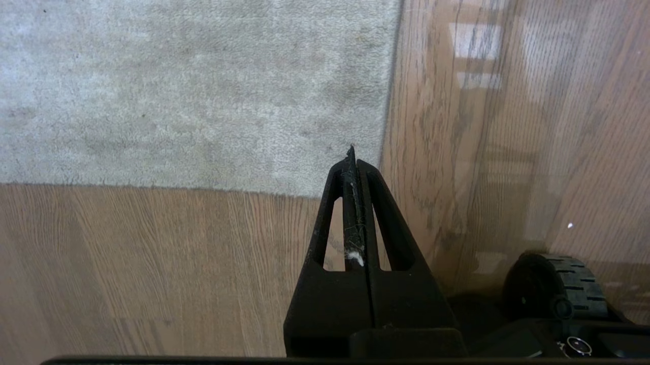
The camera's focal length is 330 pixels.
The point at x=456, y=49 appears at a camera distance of 418 millimetres.
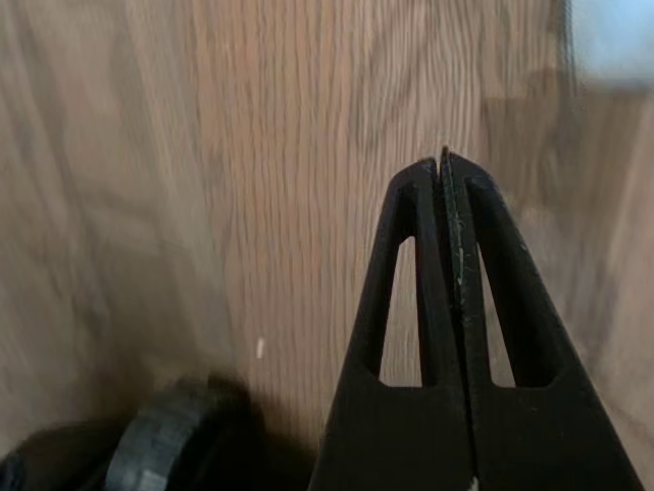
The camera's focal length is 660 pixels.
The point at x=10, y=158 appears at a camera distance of 558 millimetres.
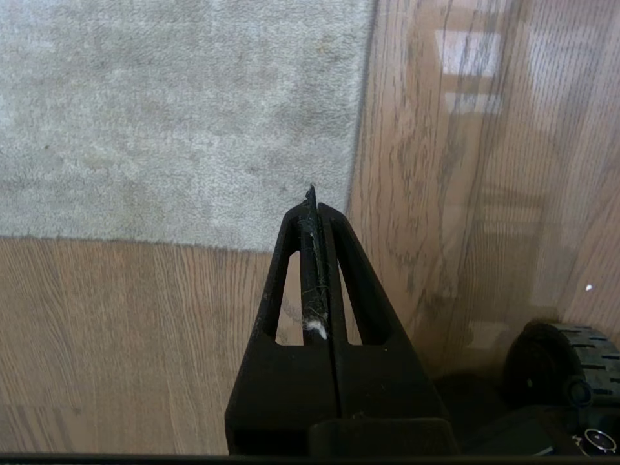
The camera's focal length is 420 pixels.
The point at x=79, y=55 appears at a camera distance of 404 millimetres.
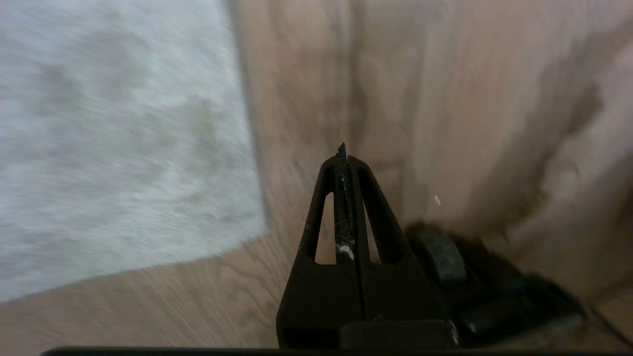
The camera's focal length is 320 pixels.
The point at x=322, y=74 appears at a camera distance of 387 millimetres.
